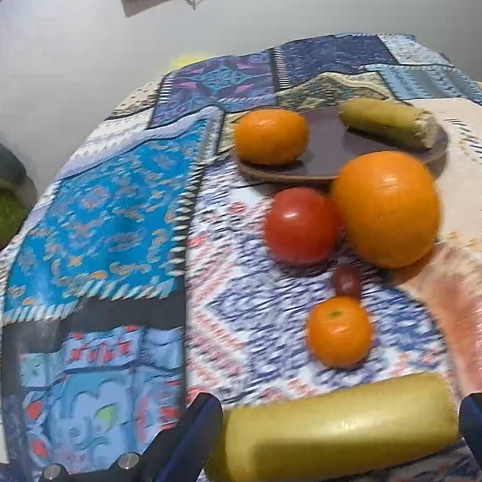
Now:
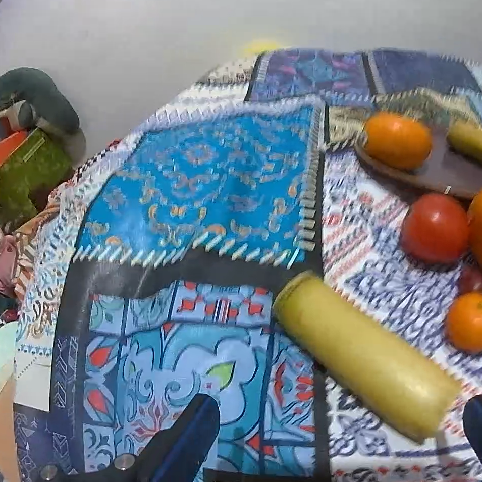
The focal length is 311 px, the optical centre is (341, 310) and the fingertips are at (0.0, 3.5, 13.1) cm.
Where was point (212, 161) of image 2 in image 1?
[104, 202]
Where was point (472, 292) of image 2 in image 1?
[341, 294]
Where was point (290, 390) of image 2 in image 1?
[152, 424]
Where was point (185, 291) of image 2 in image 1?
[75, 342]
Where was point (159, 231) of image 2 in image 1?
[62, 284]
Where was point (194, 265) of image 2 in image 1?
[84, 314]
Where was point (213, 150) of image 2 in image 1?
[106, 191]
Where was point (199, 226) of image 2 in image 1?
[87, 274]
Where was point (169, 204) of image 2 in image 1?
[68, 255]
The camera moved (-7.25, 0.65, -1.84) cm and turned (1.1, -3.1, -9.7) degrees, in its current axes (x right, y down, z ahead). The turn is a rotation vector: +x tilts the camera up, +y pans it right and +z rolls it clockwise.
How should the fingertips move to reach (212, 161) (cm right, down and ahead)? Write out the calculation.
Match in image 1: (104, 202)
Lens distortion: too large to triangulate
Depth by eye ≈ 25.3 cm
Right of the camera ≈ -12.3 cm
Down from the camera ≈ -14.2 cm
Offset = (right, down, depth) - fingertips = (-12.3, -14.2, 25.3) - (0.0, 3.5, 13.1) = (-12.3, -17.7, 12.2) cm
Between the fingers? no
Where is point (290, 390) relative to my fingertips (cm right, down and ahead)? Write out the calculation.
Match in image 1: (152, 424)
Lens distortion: too large to triangulate
Depth by eye ≈ 15.6 cm
Right of the camera ≈ -2.6 cm
Down from the camera ≈ 4.2 cm
Offset = (right, down, depth) - fingertips = (-2.6, 4.2, 15.6) - (0.0, 3.5, 13.1) = (-2.6, 0.7, 2.5) cm
Between the fingers? no
